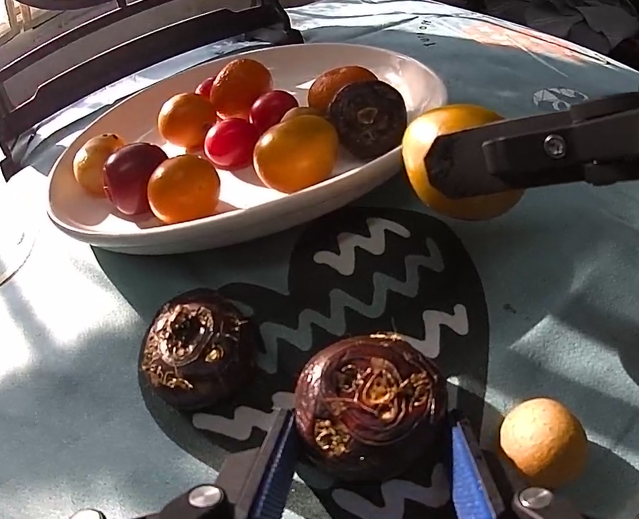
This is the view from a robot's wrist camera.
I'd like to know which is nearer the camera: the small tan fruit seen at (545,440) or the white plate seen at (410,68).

the small tan fruit

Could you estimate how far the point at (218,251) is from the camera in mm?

192 mm

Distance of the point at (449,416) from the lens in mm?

111 mm

